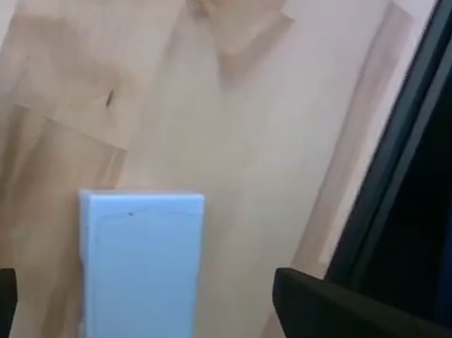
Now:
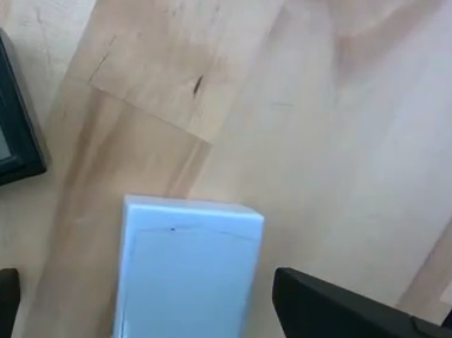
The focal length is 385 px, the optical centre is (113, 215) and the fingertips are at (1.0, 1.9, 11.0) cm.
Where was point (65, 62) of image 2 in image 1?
out of view
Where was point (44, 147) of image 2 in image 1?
out of view
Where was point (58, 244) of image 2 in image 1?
out of view
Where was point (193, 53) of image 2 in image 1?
[102, 71]
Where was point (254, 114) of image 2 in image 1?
[161, 121]
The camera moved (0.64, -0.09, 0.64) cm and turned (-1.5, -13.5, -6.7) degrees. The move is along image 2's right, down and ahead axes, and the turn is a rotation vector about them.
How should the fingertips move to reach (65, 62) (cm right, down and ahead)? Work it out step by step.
In image 1: out of view, so can't triangulate
Estimated depth: about 9.2 cm
Right of the camera = (x - centre x) * depth / focal length = (65 - 113) * 9.2 / 385 = -1.1 cm
Down from the camera = (y - centre y) * depth / focal length = (62 - 215) * 9.2 / 385 = -3.7 cm
From the fingertips = (right, down, depth) - fingertips = (-1.1, -3.7, 9.2) - (1.0, 1.9, 11.0) = (-2.1, -5.6, -1.8) cm
Would the fingertips close on that exact spot? no
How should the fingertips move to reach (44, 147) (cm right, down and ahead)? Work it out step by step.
In image 1: out of view, so can't triangulate
Estimated depth: about 9.0 cm
Right of the camera = (x - centre x) * depth / focal length = (44 - 113) * 9.0 / 385 = -1.6 cm
Down from the camera = (y - centre y) * depth / focal length = (147 - 215) * 9.0 / 385 = -1.6 cm
From the fingertips = (right, down, depth) - fingertips = (-1.6, -1.6, 9.0) - (1.0, 1.9, 11.0) = (-2.6, -3.5, -2.0) cm
Would the fingertips close on that exact spot? no
